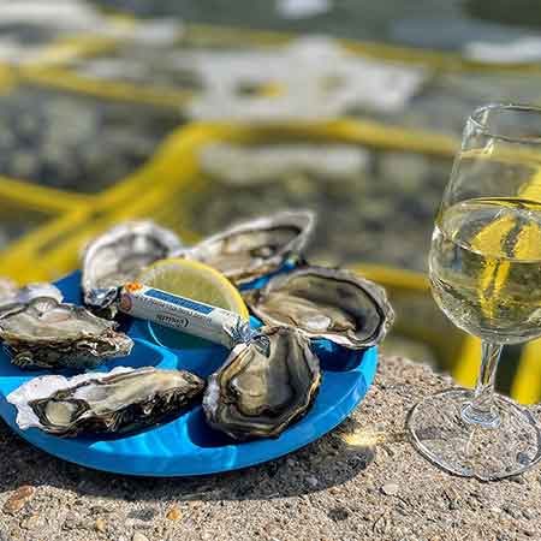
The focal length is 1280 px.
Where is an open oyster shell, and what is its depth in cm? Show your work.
Position in the image: (103, 400)
Endpoints: (17, 410), (202, 388)
Size in pixels = sqrt((202 - 17)^2 + (410 - 388)^2) = 186 px
True size ≈ 9.2 cm
Depth = focal length * true size / size in pixels = 1280 * 9.2 / 186 = 63.3 cm
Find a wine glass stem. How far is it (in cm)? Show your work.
Position in the image: (485, 391)
Endpoints: (480, 424), (492, 344)
Size in pixels = sqrt((492 - 480)^2 + (424 - 344)^2) = 81 px
True size ≈ 4.3 cm
Depth = focal length * true size / size in pixels = 1280 * 4.3 / 81 = 68.0 cm
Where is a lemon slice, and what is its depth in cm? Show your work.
Position in the image: (194, 284)
Endpoints: (147, 267), (247, 308)
Size in pixels = sqrt((247 - 147)^2 + (308 - 267)^2) = 108 px
True size ≈ 6.0 cm
Depth = focal length * true size / size in pixels = 1280 * 6.0 / 108 = 71.1 cm
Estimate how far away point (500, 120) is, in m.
0.67
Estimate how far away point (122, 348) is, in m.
0.67
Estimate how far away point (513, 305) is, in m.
0.62
